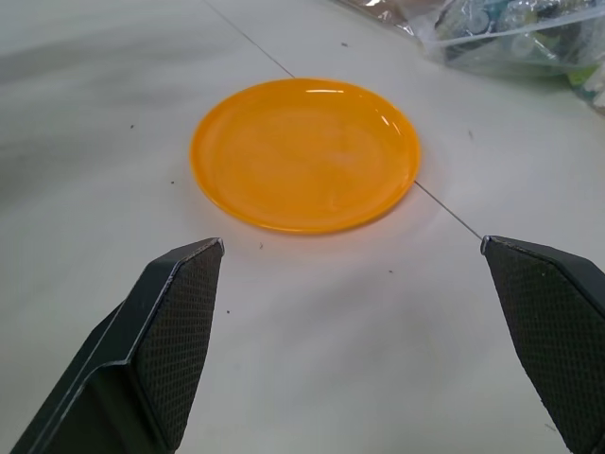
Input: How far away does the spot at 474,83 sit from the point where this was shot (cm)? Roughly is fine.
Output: About 44 cm.
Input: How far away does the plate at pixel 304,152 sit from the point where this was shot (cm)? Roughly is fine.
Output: About 35 cm.
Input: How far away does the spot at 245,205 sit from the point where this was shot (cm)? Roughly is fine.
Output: About 30 cm.
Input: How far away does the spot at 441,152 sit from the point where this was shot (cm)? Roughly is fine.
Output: About 36 cm.
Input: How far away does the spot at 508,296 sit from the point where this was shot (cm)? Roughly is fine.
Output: About 9 cm.
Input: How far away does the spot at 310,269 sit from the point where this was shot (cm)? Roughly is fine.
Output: About 27 cm.
